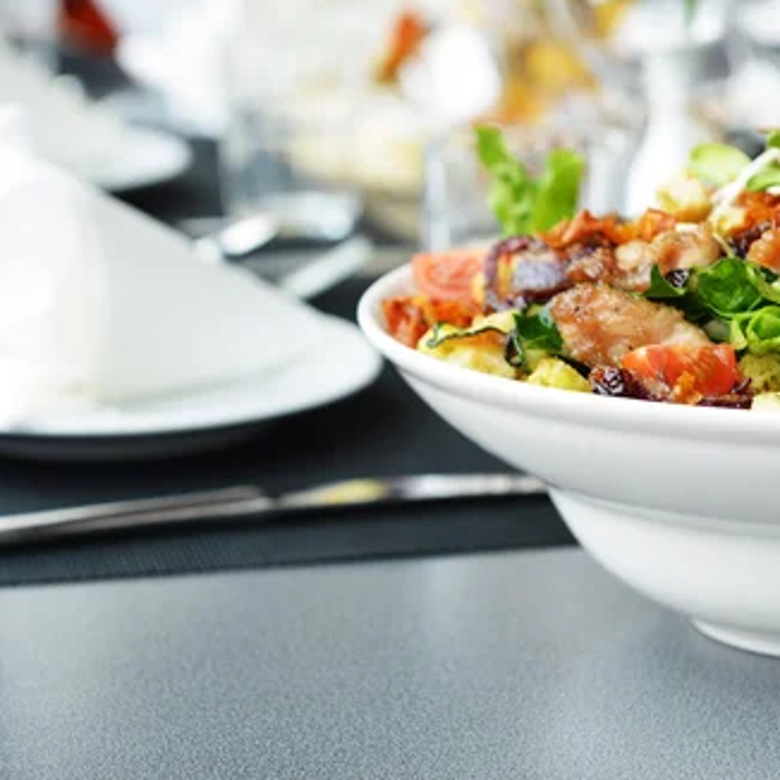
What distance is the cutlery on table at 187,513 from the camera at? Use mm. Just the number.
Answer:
946
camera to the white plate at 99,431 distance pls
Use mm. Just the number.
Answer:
969
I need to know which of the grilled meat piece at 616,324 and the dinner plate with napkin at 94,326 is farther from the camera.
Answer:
dinner plate with napkin
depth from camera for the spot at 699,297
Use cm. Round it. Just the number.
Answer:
83
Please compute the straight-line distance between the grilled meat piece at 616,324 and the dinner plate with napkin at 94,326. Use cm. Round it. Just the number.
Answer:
25
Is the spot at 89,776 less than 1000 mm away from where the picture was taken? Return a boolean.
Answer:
True
